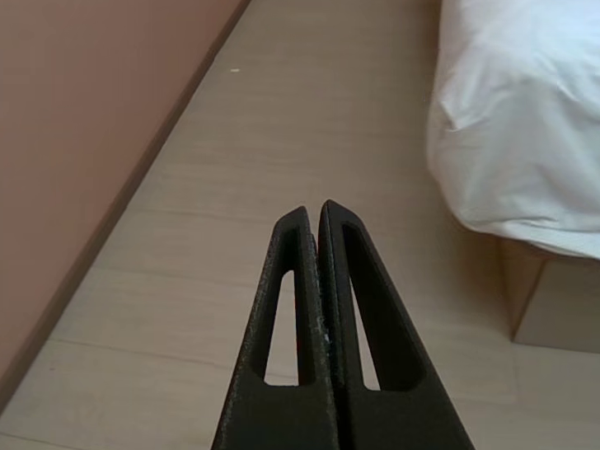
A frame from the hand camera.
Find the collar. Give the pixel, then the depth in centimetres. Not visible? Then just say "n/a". n/a
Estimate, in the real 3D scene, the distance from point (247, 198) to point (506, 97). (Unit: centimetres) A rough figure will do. 77 cm
